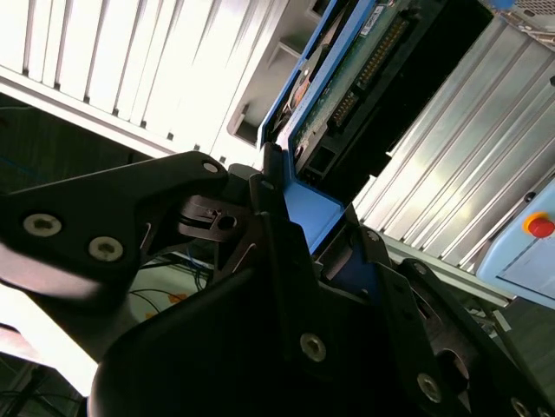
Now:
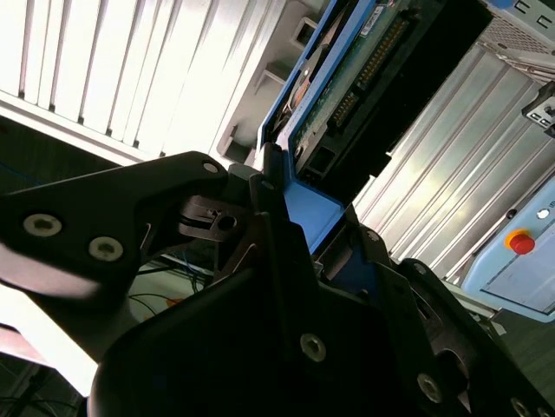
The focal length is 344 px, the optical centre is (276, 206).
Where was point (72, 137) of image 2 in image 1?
[77, 117]
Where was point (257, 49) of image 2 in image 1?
[270, 24]
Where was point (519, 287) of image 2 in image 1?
[536, 275]
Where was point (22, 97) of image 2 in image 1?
[26, 75]
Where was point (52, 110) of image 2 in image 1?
[57, 89]
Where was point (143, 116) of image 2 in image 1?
[151, 96]
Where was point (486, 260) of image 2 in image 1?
[503, 245]
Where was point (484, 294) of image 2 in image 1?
[500, 281]
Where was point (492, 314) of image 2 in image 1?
[506, 304]
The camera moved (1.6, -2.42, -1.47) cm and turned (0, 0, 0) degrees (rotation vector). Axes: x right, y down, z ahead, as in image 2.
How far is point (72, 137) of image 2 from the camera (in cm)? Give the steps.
Match in image 1: (77, 117)
Lens distortion: small
With the camera's turn undone = (77, 117) rotated by (0, 0, 0) degrees = (77, 117)
Parallax in y = 117 - 137 = -20 px
Pixels from centre = 117 - 206 = -89 px
Depth = (focal length * move down - pixels from centre * move ahead) / parallax = (344 * (-2.42) - (-89) * (-1.47)) / (-20) = (-832.48 - 130.83) / (-20) = -963.31 / (-20) = 48.2 cm
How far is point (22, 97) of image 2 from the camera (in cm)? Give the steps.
Match in image 1: (26, 75)
Lens distortion: small
With the camera's turn undone = (26, 75) rotated by (0, 0, 0) degrees = (26, 75)
Parallax in y = 75 - 97 = -22 px
Pixels from centre = 75 - 206 = -131 px
Depth = (focal length * move down - pixels from centre * move ahead) / parallax = (344 * (-2.42) - (-131) * (-1.47)) / (-22) = (-832.48 - 192.57) / (-22) = -1025.05 / (-22) = 46.6 cm
